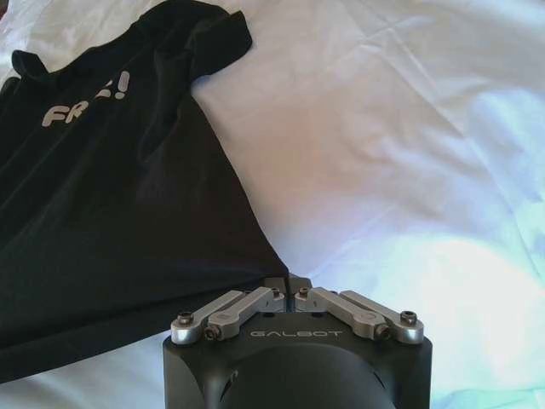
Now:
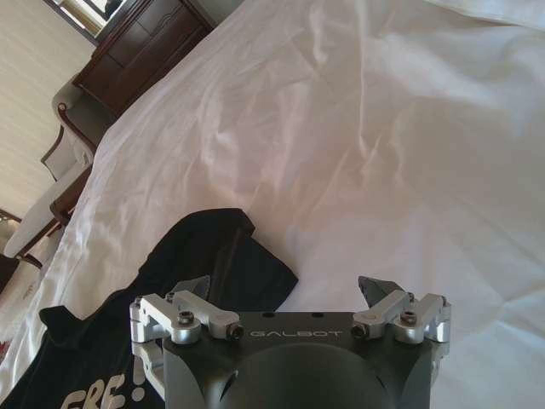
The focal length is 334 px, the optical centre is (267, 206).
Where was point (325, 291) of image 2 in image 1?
[269, 49]
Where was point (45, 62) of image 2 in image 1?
out of view
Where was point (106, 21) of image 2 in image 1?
out of view
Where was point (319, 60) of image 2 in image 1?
out of view
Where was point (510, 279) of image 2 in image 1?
[372, 28]
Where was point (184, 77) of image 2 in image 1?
out of view
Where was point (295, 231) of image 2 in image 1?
[250, 26]
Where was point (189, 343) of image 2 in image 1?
on the gripper
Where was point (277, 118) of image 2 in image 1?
out of view
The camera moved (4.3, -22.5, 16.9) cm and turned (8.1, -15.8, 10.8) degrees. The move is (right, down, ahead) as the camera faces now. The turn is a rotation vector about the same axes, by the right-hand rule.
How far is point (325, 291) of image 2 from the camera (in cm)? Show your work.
Same point in image 1: (269, 49)
Lens distortion: small
With the camera's turn undone = (269, 49) rotated by (-8.1, 15.8, -10.8) degrees = (336, 94)
Disparity in y = 94 - 291 = -197 px
Pixels from centre = 94 - 206 = -112 px
Depth = (focal length × move down - pixels from centre × move ahead) / disparity = (334 × (-22.5) - (-112) × 16.9) / (-197) = (-7515 - (-1892.8)) / (-197) = -5622.2 / (-197) = 28.5 cm
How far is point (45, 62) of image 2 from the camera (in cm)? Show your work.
Same point in image 1: out of view, so can't triangulate
Depth by eye ≈ 300.5 cm
